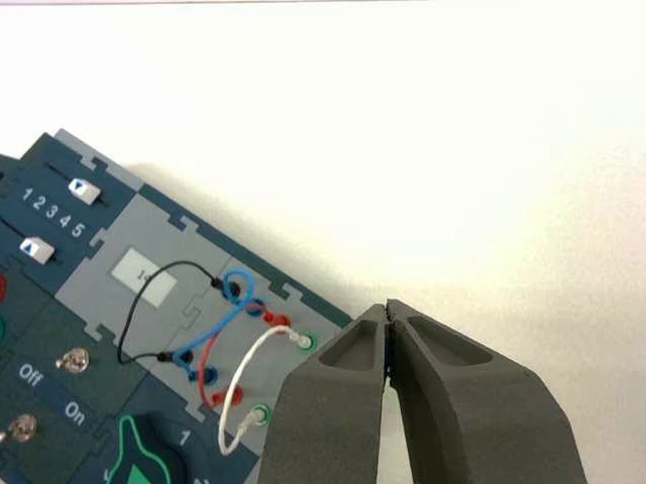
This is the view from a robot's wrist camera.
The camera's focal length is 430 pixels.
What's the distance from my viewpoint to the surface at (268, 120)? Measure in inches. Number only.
18.0
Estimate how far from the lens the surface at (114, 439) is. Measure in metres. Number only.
0.306
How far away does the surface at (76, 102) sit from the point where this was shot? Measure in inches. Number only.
19.6
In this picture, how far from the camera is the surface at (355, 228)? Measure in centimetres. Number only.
41.0
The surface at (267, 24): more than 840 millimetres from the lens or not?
No.
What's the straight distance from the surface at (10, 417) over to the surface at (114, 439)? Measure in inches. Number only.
3.1
